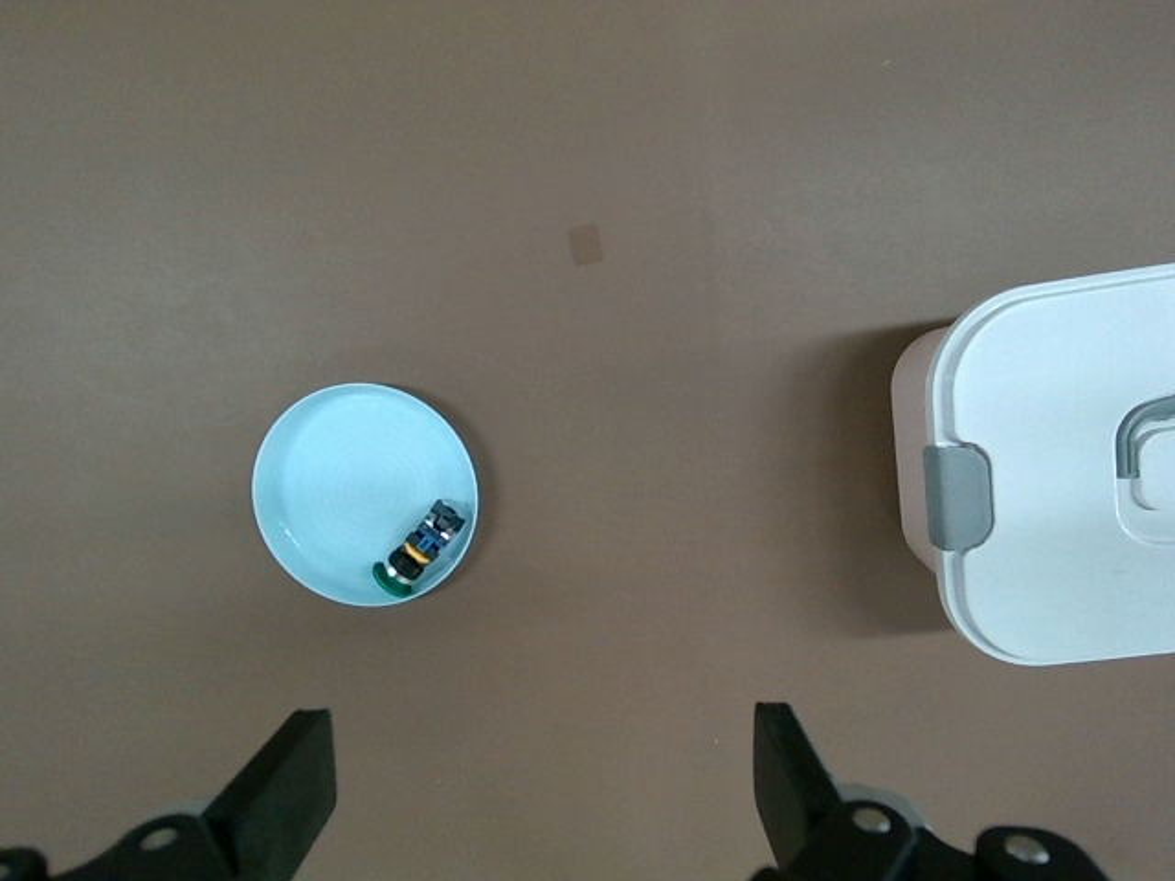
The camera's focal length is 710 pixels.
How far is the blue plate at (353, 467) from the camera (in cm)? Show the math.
Actual size ≈ 18.4 cm
Opposite edges: (254, 494), (478, 494)
Size in pixels = 478 - 254 = 224 px
Depth = focal length · actual size / size in pixels = 710 · 18.4 / 224 = 58.3 cm
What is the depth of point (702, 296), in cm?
56.5
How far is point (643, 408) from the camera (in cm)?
57.8
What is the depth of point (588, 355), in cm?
57.3
